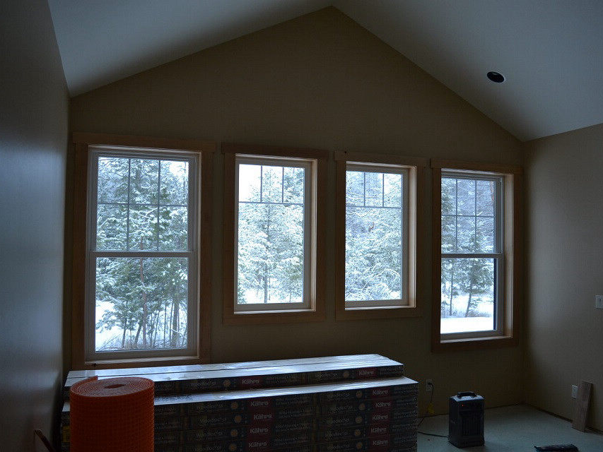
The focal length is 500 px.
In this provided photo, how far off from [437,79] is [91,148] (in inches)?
130

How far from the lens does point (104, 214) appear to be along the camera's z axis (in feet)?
13.1

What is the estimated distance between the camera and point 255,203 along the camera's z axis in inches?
173

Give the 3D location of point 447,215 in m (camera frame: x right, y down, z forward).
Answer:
(1.49, -0.10, 5.10)

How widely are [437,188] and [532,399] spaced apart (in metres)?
2.44

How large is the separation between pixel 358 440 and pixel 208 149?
255cm

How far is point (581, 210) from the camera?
15.6 feet

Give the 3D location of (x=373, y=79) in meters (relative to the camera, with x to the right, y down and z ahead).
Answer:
(0.69, -1.40, 4.79)

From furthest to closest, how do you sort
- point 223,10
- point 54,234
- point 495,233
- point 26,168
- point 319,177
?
point 495,233
point 319,177
point 223,10
point 54,234
point 26,168

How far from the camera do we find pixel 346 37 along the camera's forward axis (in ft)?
15.5

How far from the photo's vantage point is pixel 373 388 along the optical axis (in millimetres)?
3708

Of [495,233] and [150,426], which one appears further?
[495,233]

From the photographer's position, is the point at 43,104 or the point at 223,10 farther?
the point at 223,10

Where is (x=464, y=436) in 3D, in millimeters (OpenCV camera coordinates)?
(1364, 1764, 4188)

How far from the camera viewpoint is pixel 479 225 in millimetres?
5268

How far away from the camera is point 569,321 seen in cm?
481

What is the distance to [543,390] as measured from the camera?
509 cm

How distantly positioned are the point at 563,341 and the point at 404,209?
79.8 inches

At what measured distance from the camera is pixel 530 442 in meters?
4.25

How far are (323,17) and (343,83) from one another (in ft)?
2.07

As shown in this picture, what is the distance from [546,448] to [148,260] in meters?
3.56

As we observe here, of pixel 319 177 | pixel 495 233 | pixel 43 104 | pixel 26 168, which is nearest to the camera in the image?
pixel 26 168

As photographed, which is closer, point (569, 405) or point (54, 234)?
point (54, 234)
